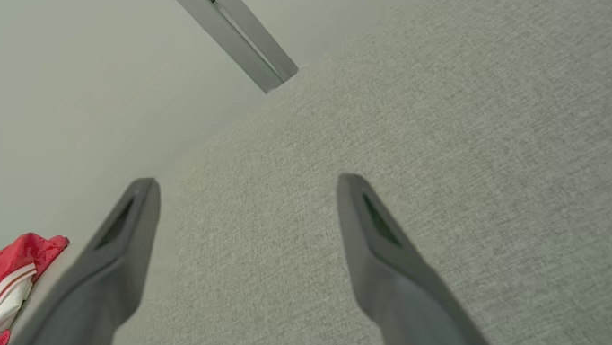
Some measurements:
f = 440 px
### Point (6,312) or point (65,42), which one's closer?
It's point (6,312).

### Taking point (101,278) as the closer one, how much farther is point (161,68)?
Point (161,68) is 65.7 cm farther back.

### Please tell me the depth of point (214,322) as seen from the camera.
It's 27.8 cm away.

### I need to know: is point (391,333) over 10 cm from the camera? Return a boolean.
False

